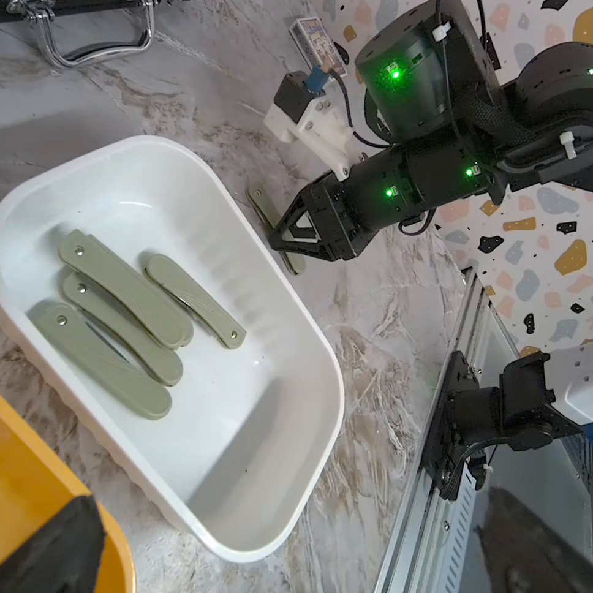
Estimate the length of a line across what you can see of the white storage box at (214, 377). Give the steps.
True size ~ 24.4 cm
Opposite edges: (42, 174), (311, 490)
Apparent size = sqrt((311 - 42)**2 + (490 - 174)**2) = 415 px
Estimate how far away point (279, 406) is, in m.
0.351
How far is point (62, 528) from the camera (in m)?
0.082
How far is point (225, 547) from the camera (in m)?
0.226
